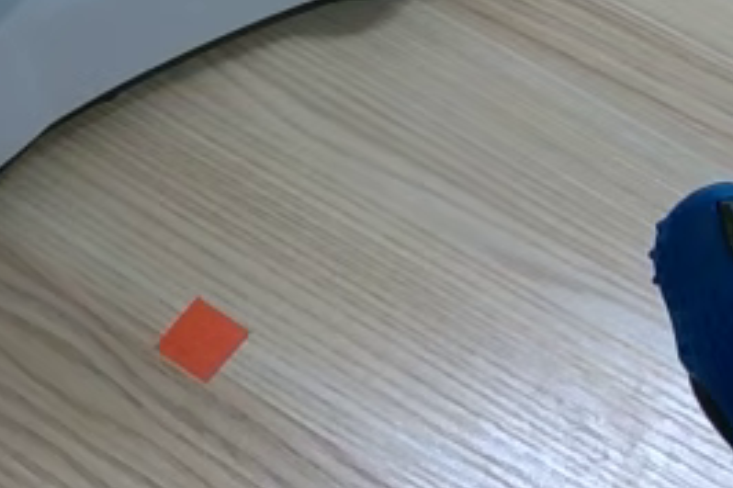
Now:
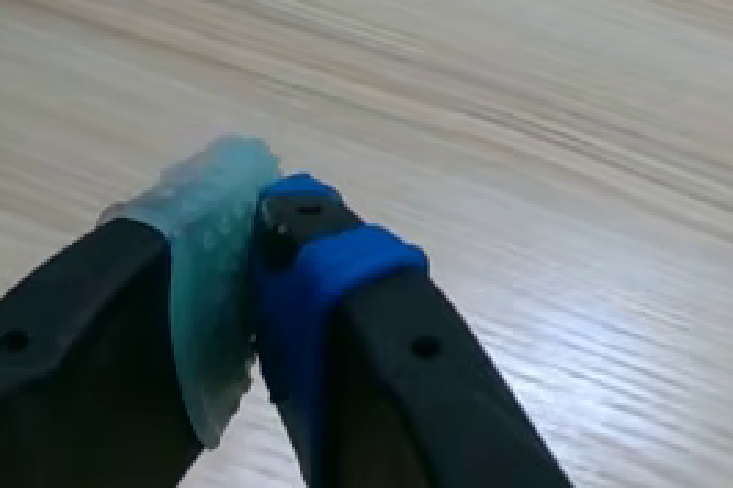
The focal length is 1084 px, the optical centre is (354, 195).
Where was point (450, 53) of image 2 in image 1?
out of view
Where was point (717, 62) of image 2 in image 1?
out of view
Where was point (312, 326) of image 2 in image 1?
on the gripper
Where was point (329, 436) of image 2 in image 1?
on the gripper
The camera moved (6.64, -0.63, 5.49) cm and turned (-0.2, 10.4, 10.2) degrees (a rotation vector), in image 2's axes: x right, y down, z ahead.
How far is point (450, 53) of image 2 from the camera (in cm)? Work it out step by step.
Same point in image 1: out of view, so can't triangulate
Depth ≈ 34.8 cm
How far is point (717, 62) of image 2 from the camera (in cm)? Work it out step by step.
Same point in image 1: out of view, so can't triangulate
Depth ≈ 36.5 cm
